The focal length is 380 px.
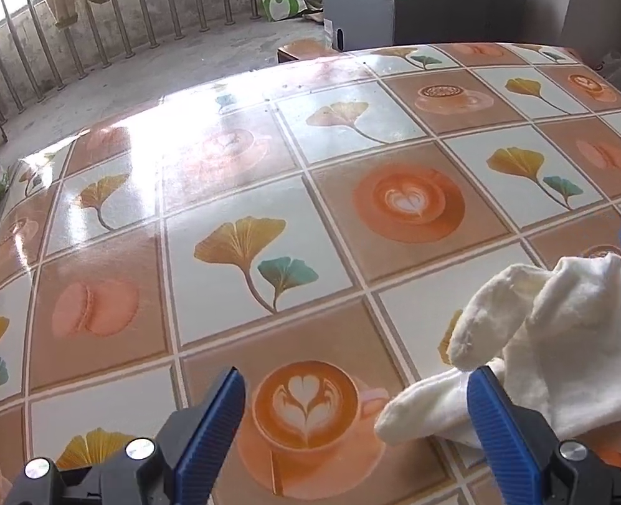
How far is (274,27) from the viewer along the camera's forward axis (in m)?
1.778

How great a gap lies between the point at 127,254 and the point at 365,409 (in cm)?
16.4

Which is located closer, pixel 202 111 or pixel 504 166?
pixel 504 166

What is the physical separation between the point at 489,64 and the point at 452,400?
35.6 centimetres

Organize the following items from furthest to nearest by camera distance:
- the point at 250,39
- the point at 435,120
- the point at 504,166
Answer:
the point at 250,39
the point at 435,120
the point at 504,166

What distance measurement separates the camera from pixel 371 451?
5.41 inches

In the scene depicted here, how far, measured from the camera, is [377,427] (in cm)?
13.2

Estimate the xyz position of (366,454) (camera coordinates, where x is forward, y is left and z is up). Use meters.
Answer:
(0.137, -0.021, -0.080)

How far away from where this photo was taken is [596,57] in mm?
990

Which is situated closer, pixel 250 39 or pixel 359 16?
pixel 359 16

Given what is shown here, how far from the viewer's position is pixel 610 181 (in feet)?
0.731

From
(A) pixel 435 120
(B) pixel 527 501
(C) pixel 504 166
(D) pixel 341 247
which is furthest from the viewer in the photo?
(A) pixel 435 120

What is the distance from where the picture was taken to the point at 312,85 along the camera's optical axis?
32.1 centimetres

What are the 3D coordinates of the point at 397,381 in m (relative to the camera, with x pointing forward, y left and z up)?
(0.155, -0.037, -0.055)

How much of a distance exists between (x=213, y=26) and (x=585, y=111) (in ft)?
7.076

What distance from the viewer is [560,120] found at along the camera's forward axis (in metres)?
0.273

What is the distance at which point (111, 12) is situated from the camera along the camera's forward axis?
158.8cm

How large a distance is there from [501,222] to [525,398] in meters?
0.111

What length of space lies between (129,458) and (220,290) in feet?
0.418

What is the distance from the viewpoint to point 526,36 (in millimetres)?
1054

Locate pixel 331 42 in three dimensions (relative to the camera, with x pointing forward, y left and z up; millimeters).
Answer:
(1108, -52, 679)

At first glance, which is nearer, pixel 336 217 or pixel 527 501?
pixel 527 501

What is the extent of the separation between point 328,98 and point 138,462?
297 mm
